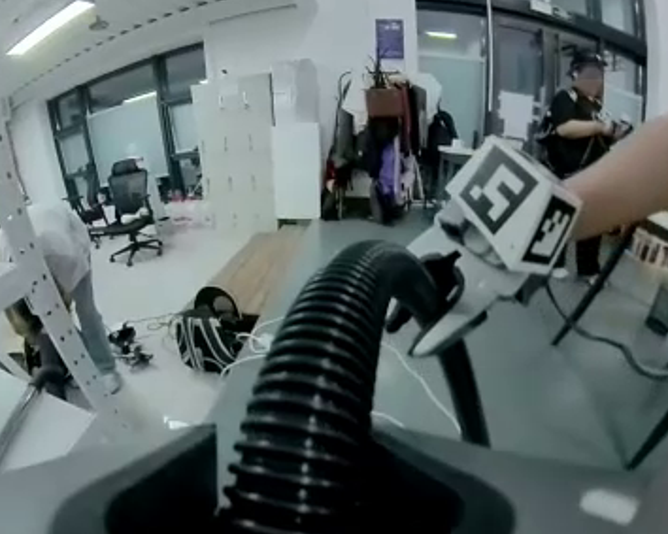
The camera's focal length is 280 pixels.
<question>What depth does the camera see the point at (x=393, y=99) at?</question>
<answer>approx. 258.7 centimeters</answer>
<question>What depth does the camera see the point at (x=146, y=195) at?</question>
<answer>approx. 280.1 centimeters</answer>
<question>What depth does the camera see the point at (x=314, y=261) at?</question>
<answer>approx. 212.6 centimeters</answer>
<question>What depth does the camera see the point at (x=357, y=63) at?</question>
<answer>approx. 280.3 centimeters</answer>
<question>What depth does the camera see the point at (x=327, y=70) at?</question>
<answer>approx. 284.5 centimeters</answer>
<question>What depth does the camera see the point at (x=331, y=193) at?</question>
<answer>approx. 302.8 centimeters</answer>
